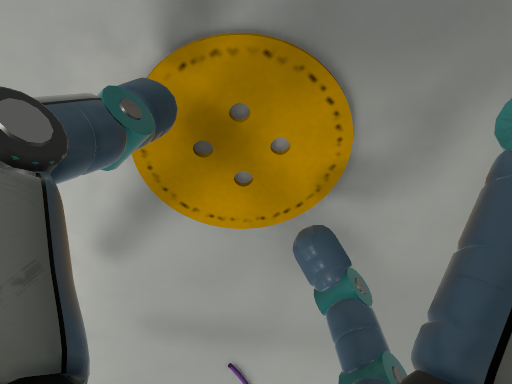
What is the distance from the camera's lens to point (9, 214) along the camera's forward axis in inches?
2.06

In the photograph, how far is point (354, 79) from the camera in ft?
0.42

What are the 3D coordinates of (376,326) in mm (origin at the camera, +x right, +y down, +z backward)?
(35, 40, -122)

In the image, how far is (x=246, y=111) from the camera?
0.444 feet

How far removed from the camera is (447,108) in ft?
0.45

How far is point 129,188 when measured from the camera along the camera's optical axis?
153 mm

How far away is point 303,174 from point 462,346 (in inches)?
4.19

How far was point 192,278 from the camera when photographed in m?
0.18

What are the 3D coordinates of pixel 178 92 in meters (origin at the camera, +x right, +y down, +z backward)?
(-0.024, -0.031, -0.128)

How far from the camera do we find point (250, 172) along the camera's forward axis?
148 millimetres

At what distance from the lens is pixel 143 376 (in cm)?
23.6

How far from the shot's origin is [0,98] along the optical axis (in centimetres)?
6.2

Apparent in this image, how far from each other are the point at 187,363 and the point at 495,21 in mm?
210

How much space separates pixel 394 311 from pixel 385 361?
0.10 m

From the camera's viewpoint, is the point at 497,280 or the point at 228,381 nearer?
the point at 497,280

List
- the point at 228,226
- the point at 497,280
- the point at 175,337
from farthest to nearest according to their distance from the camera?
the point at 175,337
the point at 228,226
the point at 497,280

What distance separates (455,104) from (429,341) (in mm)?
108

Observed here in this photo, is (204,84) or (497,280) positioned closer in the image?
(497,280)

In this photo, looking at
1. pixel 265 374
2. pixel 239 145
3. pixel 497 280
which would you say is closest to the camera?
pixel 497 280

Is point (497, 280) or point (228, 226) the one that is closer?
point (497, 280)

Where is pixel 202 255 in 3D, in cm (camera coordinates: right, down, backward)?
(-2.3, 2.7, -17.6)

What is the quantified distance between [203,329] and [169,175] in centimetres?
9.7

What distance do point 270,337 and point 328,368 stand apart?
0.05m
